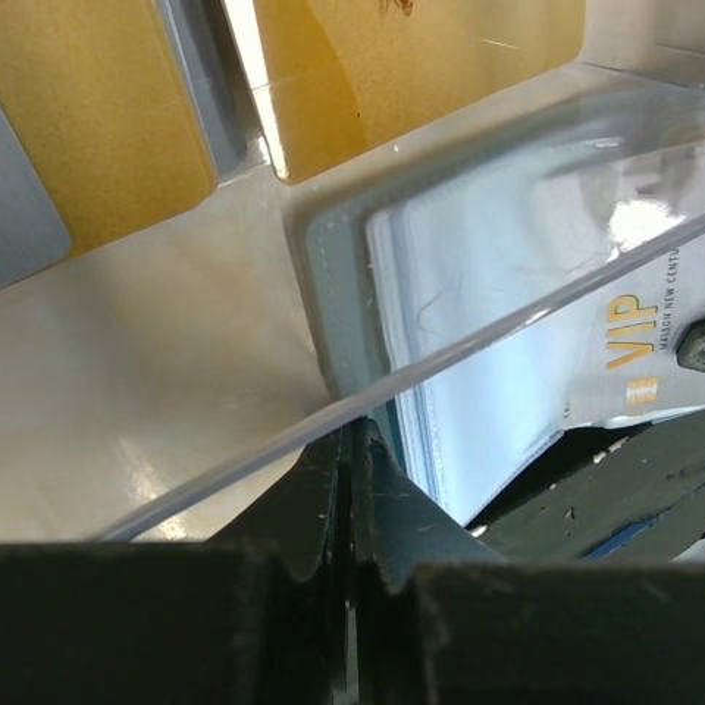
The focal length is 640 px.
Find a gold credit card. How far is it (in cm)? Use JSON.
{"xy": [72, 58], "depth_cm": 7.8}
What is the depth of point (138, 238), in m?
0.105
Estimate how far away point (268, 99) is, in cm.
9.0
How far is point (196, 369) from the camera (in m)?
0.124
